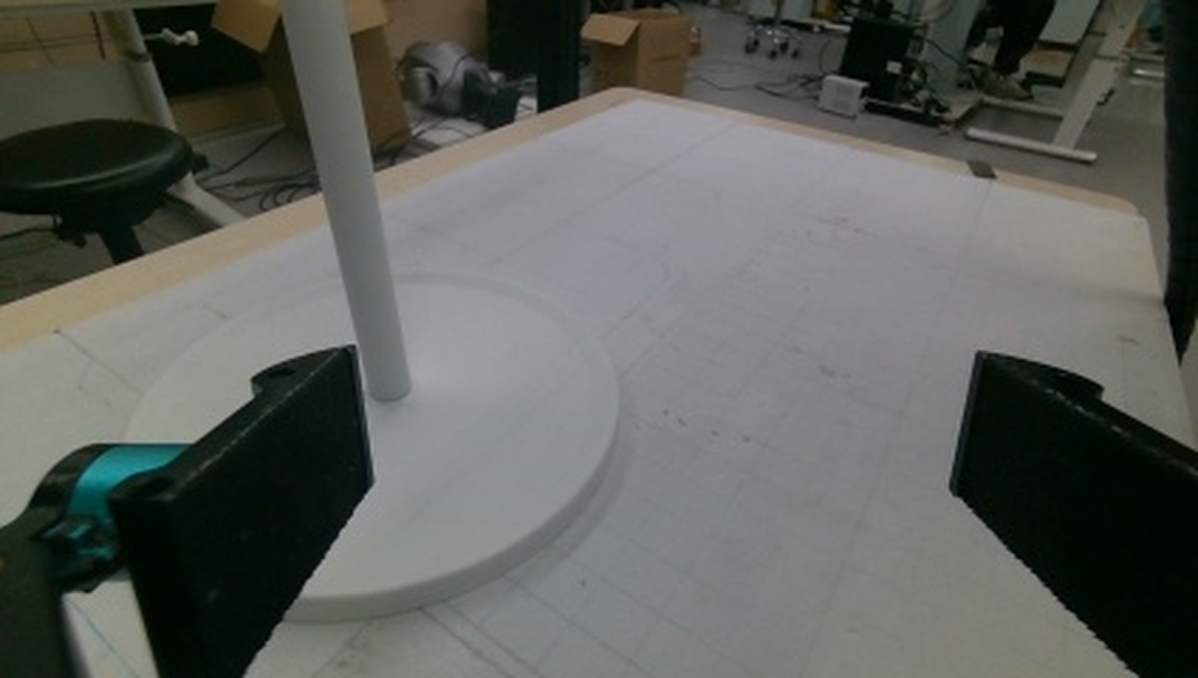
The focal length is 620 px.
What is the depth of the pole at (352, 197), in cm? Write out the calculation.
Real span ≈ 1.8 cm
Endpoints: (327, 202), (377, 194)
Span in pixels = √((377 - 327)² + (202 - 194)²) = 51 px
Depth = focal length · real span / span in pixels = 620 · 1.8 / 51 = 21.9 cm
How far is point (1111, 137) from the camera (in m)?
2.910
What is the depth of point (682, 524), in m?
0.243
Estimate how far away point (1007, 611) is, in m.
0.222
